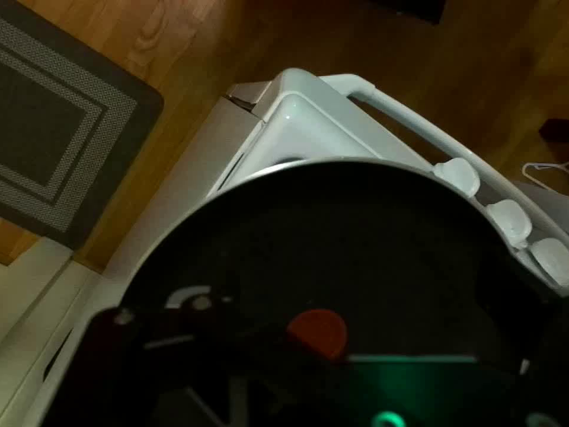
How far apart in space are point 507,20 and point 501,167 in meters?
0.45

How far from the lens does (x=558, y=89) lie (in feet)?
4.63

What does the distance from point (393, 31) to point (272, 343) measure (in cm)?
133.8

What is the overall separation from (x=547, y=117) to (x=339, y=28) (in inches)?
29.54

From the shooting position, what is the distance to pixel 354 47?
49.56 inches

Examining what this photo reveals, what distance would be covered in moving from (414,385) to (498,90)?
1.49 m

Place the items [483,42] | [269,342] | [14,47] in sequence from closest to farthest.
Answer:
[269,342]
[14,47]
[483,42]

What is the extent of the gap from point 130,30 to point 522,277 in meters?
1.24

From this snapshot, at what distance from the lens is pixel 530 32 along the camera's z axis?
1.35 meters

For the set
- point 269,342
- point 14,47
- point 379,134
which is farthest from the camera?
point 14,47

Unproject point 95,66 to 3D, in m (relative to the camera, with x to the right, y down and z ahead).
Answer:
(-0.516, -0.401, 1.175)

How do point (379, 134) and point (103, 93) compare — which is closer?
point (379, 134)

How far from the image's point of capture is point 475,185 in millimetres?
377

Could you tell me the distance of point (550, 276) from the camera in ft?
1.36

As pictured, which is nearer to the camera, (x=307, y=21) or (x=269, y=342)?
(x=269, y=342)

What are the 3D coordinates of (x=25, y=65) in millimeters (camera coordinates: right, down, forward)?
(-693, -395, 1149)

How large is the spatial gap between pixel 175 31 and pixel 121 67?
0.18 meters

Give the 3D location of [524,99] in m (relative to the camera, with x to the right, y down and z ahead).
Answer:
(0.758, -0.362, 1.398)

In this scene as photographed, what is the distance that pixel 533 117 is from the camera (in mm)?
1419

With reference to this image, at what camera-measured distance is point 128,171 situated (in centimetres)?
126.5

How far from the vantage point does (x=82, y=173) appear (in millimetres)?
1250

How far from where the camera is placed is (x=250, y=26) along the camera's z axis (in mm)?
1198
